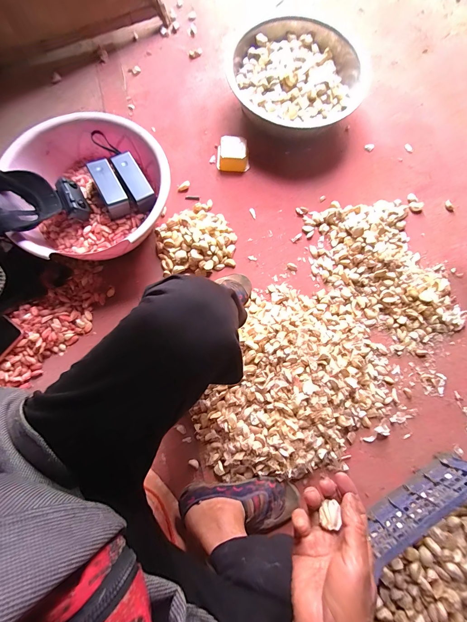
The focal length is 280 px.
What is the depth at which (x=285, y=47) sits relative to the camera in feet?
2.718

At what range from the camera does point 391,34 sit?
956mm

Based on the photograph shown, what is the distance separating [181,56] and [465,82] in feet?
3.044

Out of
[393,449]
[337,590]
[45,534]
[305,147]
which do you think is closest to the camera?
[45,534]

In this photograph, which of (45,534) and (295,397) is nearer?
(45,534)

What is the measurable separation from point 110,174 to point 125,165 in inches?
1.66

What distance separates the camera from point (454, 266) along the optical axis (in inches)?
28.67

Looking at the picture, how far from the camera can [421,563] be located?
0.502 metres

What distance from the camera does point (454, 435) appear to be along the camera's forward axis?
2.037 ft

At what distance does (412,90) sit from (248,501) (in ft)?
4.133

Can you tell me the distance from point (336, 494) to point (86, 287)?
66.5 cm

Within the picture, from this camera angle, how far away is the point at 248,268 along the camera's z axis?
0.721 meters

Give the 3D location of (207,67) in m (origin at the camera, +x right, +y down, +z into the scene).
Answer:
(-0.084, -0.790, 0.900)

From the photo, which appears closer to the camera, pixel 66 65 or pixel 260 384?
pixel 260 384

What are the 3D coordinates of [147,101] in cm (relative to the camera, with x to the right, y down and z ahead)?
(-26.3, -64.3, 85.1)

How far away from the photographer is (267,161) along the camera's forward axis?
0.803m

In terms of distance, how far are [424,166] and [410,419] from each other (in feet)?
2.349

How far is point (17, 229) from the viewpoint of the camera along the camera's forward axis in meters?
0.557

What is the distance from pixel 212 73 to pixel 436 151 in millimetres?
735

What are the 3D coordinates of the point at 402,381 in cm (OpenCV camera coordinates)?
(39.8, 16.5, 65.1)

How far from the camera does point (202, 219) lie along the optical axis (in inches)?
28.31

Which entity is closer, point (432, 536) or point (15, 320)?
point (432, 536)

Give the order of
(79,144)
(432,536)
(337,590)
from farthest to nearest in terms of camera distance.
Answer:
1. (79,144)
2. (432,536)
3. (337,590)
